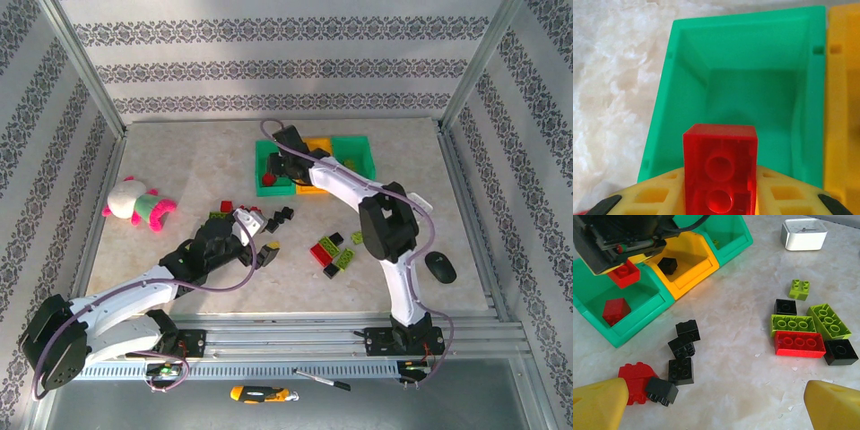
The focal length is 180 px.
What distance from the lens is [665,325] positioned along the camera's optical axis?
315 millimetres

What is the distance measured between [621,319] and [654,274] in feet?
0.302

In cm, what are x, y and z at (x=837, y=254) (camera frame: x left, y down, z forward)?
(-28.1, -15.9, 41.7)

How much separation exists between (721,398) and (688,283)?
202 millimetres

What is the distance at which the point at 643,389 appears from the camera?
0.220 metres

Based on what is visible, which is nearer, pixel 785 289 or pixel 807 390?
pixel 807 390

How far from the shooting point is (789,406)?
22.5 centimetres

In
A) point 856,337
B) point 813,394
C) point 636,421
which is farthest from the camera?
point 856,337

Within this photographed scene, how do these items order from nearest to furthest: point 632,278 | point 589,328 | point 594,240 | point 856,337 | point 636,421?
1. point 594,240
2. point 636,421
3. point 632,278
4. point 856,337
5. point 589,328

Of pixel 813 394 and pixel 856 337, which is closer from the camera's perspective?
pixel 813 394

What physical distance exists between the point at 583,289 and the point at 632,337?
150 mm

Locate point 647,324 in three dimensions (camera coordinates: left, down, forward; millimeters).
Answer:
(124, 4, 317)

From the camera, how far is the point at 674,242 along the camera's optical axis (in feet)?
1.319

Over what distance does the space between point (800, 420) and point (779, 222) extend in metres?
0.530

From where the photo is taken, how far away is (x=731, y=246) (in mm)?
386

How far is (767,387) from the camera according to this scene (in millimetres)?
241

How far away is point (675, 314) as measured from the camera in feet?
1.081

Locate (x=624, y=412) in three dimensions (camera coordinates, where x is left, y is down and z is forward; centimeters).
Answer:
(12.0, 11.8, 23.0)

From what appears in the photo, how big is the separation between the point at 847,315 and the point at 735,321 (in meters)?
0.193

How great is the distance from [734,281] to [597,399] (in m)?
0.339

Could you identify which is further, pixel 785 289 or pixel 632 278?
pixel 785 289

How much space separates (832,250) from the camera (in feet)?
1.400

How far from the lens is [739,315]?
0.320 meters
